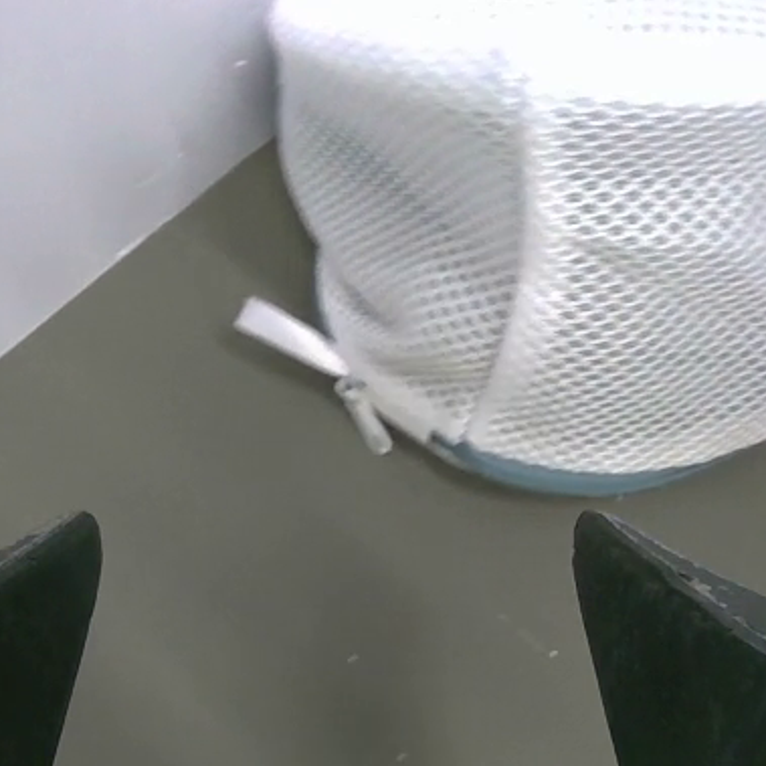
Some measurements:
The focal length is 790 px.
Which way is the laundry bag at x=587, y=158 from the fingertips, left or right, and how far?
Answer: 53mm right.
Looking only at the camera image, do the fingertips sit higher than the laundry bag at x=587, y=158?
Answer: No.
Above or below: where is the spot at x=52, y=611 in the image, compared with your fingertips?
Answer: Below.
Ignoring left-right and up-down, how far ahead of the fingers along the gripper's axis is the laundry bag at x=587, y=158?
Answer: 70mm.
